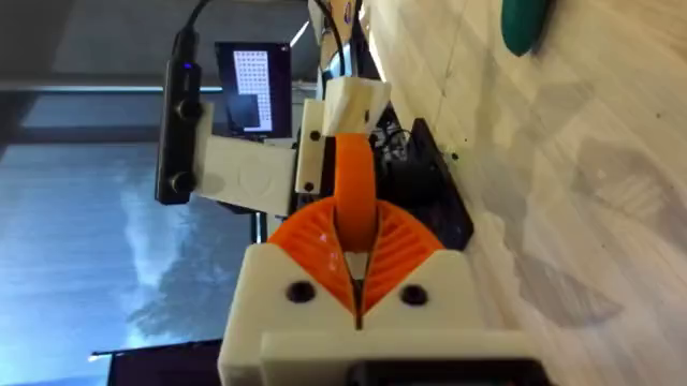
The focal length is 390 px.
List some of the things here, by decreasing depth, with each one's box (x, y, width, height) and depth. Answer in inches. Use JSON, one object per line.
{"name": "computer monitor", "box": [216, 42, 76, 96], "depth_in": 78.9}
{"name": "green object", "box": [501, 0, 51, 57], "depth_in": 12.0}

